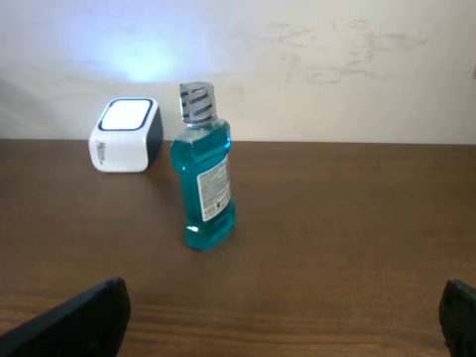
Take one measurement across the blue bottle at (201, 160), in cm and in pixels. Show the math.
Actual size ≈ 17.9 cm
Edges: (197, 82), (207, 249)
Size in the image = √((207 − 197)² + (249 − 82)²) = 167 px
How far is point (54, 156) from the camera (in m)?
0.575
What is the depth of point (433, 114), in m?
0.598
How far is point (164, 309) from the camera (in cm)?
29.1
